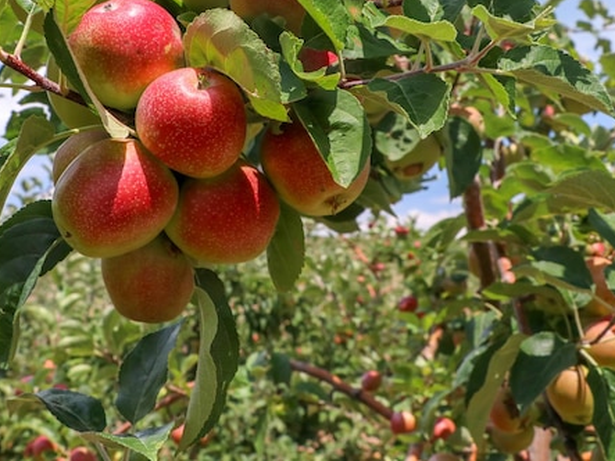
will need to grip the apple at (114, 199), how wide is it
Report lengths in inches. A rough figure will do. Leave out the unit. 3
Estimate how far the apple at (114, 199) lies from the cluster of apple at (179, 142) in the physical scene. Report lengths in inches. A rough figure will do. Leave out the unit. 2
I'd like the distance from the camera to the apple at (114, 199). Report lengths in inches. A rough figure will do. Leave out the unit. 25
